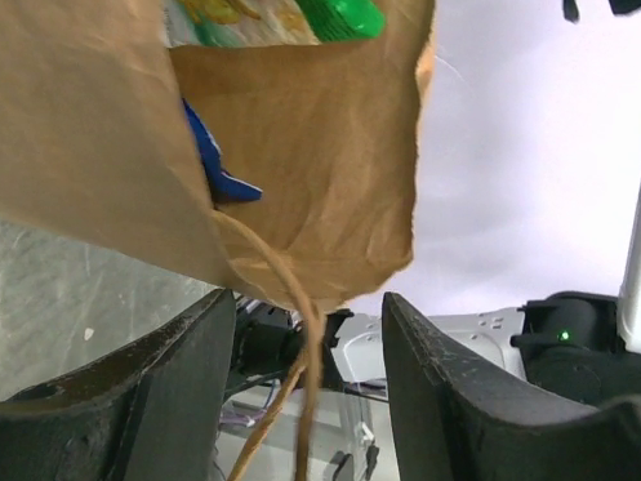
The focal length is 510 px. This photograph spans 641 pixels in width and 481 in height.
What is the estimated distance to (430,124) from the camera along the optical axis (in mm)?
714

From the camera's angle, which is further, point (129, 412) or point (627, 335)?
point (627, 335)

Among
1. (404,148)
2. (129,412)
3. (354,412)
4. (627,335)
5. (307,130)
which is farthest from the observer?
(354,412)

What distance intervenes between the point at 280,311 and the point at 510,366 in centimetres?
34.8

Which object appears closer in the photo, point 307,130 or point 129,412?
point 129,412

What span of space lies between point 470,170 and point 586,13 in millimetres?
236

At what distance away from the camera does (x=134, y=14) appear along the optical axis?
101 millimetres

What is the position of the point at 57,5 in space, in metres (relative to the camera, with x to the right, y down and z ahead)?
(-0.055, -0.049, 0.106)

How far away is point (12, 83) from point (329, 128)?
0.21 m

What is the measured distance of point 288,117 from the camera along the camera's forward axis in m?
0.34

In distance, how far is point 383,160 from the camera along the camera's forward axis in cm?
29.0

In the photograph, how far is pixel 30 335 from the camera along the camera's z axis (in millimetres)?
391

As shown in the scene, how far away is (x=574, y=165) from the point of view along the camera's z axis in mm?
651

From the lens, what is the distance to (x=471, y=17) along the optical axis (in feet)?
2.08

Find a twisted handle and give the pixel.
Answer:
[294,366]

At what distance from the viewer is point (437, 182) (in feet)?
2.44

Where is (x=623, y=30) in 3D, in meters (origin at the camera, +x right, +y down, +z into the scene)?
(0.348, -0.242, 0.569)

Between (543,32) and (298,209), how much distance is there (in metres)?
0.47
